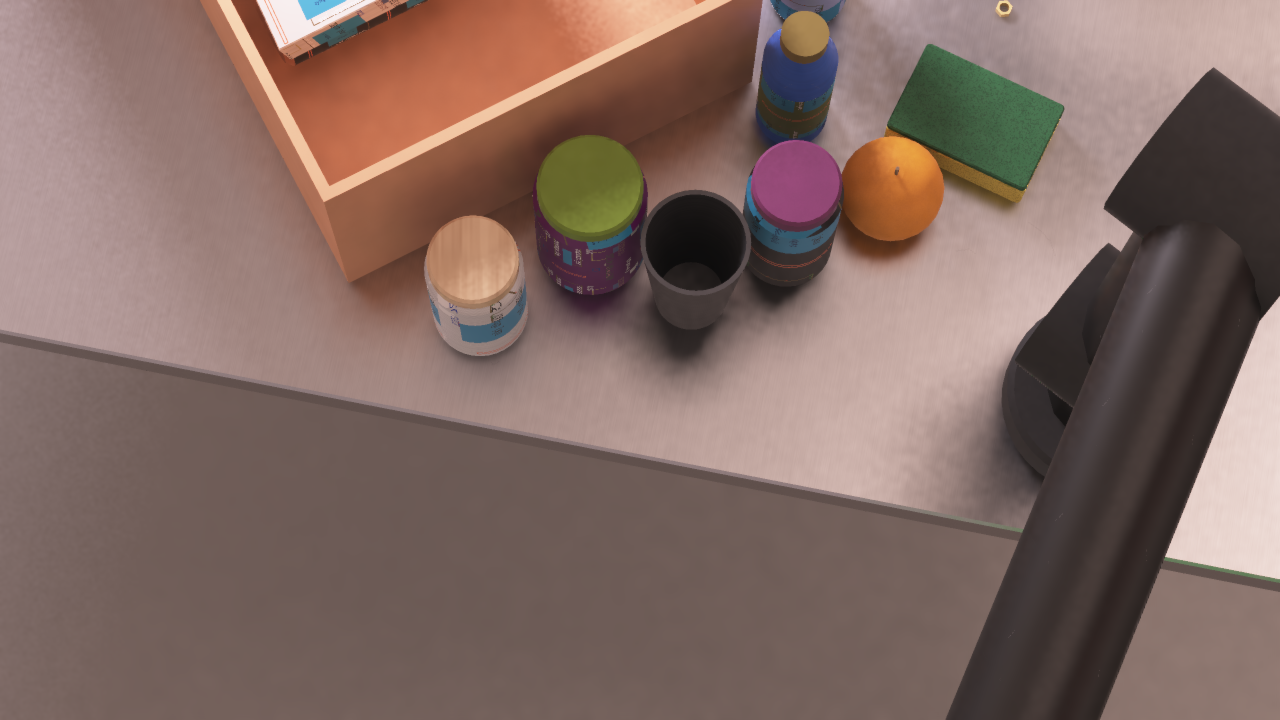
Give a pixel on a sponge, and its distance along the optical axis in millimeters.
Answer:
(975, 122), 1896 millimeters

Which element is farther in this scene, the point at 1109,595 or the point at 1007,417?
the point at 1007,417

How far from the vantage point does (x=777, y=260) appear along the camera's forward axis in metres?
1.840

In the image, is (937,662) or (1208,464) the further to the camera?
(937,662)

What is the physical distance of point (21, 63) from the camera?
1.934 meters

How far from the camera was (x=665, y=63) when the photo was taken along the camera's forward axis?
5.950 ft

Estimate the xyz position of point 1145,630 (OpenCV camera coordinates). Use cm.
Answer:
(46.4, 24.9, 266.7)

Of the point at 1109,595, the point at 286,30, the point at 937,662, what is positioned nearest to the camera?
the point at 1109,595

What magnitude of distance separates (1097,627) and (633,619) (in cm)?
124.8

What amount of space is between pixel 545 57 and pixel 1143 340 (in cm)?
59.3

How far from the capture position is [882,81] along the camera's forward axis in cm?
193.6

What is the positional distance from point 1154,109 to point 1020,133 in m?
0.104

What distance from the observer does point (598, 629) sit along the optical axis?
2663mm

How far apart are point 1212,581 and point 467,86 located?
1061mm

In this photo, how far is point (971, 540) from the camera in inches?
105.81

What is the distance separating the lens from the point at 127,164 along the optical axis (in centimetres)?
191.6

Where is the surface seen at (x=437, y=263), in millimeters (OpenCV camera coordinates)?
(-124, -59, 1774)

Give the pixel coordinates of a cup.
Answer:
[694,255]

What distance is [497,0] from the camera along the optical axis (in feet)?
6.382
